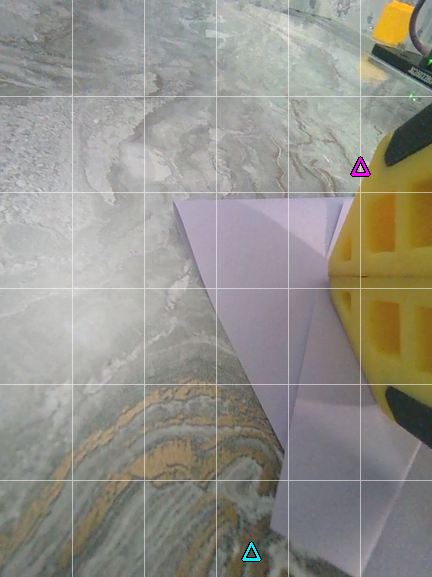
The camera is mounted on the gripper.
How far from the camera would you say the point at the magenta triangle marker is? 15.7cm.
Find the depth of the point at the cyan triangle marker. 4.8cm.
